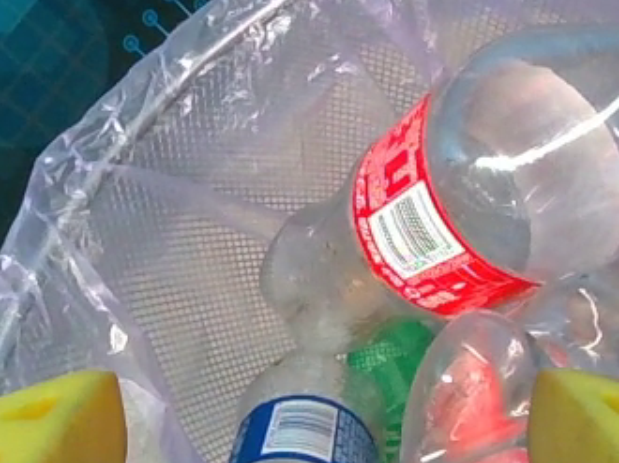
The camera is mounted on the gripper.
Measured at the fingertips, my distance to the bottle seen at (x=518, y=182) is 9 centimetres.
